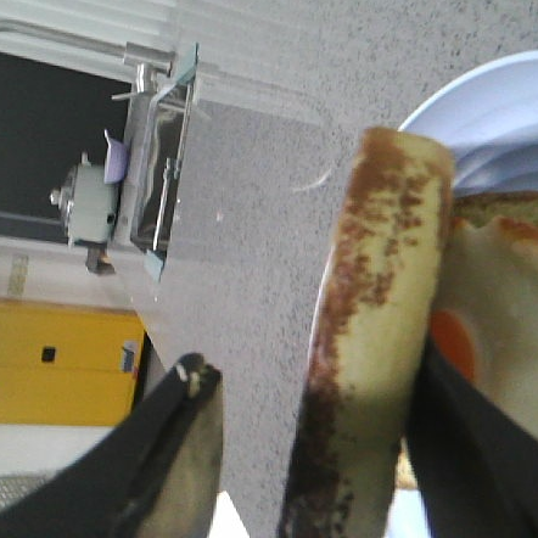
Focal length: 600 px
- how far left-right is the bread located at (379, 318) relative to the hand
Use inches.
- About 0.4 in right.
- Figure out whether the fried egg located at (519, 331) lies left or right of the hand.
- Right, as far as I can tell.
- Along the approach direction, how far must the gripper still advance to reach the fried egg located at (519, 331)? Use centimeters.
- The fried egg located at (519, 331): 4.3 cm.
